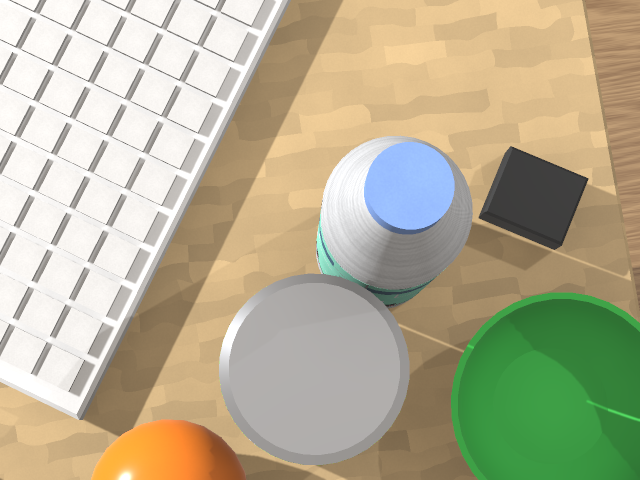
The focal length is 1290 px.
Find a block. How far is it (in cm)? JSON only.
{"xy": [533, 198], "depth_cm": 59.9}
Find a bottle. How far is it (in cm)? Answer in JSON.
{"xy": [393, 217], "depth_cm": 43.5}
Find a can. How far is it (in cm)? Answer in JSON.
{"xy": [314, 369], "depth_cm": 49.7}
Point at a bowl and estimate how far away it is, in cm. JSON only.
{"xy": [551, 392], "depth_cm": 60.3}
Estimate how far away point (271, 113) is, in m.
0.621
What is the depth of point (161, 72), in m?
0.609
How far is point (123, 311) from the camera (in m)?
0.594
